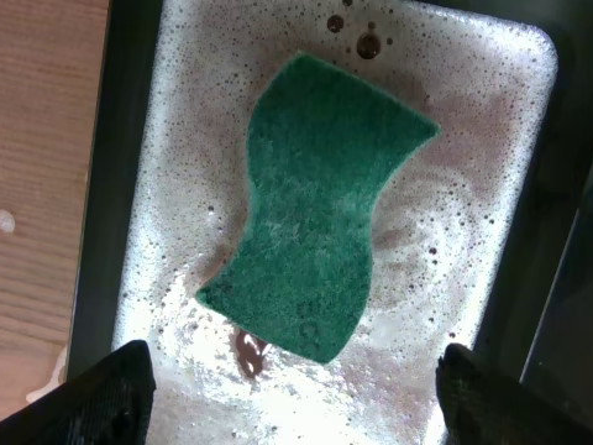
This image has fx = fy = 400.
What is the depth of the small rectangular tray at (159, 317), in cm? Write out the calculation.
Actual size ≈ 21.3 cm
Opposite edges: (85, 221), (570, 221)
Apparent size = 570 − 85 = 485 px
Distance = focal length × actual size / apparent size = 400 × 21.3 / 485 = 17.6 cm
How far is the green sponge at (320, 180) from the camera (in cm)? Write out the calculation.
Actual size ≈ 11.2 cm
Opposite edges: (256, 336), (362, 81)
Apparent size = √((362 − 256)² + (336 − 81)²) = 276 px
Distance = focal length × actual size / apparent size = 400 × 11.2 / 276 = 16.2 cm
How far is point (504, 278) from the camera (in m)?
0.189
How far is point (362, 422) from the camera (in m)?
0.205
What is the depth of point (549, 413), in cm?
6.2
